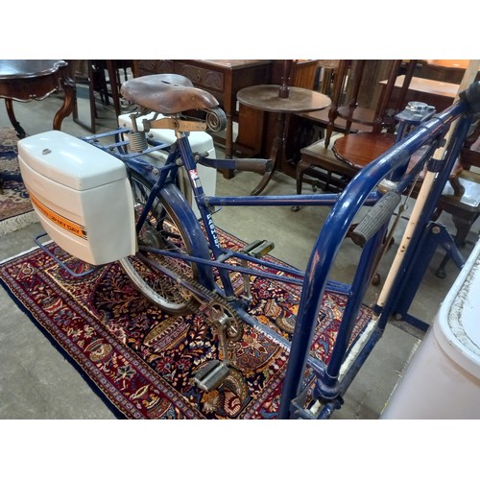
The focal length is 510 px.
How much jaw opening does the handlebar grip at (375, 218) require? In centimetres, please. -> 3.6 centimetres
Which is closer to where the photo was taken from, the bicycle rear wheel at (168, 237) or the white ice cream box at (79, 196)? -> the white ice cream box
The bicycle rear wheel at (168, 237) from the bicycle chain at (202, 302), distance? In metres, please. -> 0.383 metres
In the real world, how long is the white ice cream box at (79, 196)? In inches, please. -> 19.6 inches
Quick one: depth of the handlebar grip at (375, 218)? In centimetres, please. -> 104.3 centimetres
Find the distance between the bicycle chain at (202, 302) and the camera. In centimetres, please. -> 173.7 centimetres
